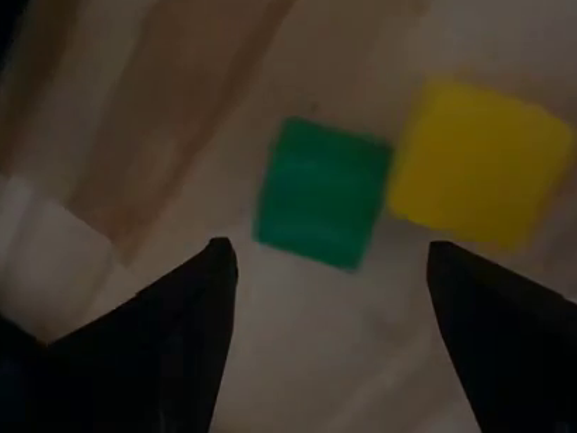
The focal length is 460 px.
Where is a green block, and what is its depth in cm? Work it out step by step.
Position in the image: (321, 191)
Endpoints: (304, 256), (341, 129)
Apparent size = √((341 − 304)² + (256 − 129)²) = 132 px
True size ≈ 3.4 cm
Depth = focal length × true size ÷ apparent size = 460 × 3.4 ÷ 132 = 11.8 cm
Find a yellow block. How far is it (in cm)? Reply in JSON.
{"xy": [480, 162], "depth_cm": 9.0}
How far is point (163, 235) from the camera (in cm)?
14.4
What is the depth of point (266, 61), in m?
0.120
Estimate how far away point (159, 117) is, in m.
0.131
